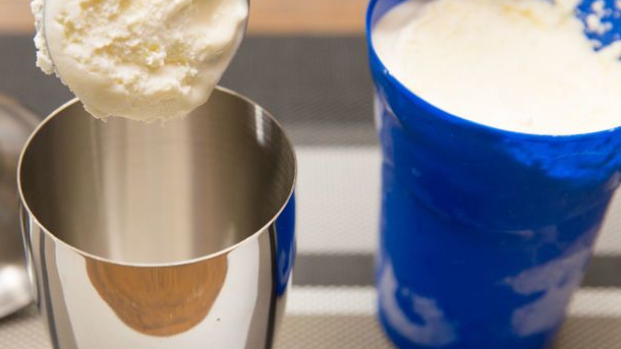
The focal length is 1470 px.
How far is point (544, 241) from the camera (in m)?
0.48
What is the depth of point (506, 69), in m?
0.48
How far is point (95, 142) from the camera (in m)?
0.51
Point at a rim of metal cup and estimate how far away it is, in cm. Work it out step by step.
Pixel: (161, 264)
Edges: (18, 196), (295, 184)
Size in the image = √((295 - 18)² + (196 - 184)²) = 277 px
True size ≈ 8.6 cm
Distance from the camera = focal length × true size / size in the image = 1470 × 8.6 / 277 = 45.6 cm
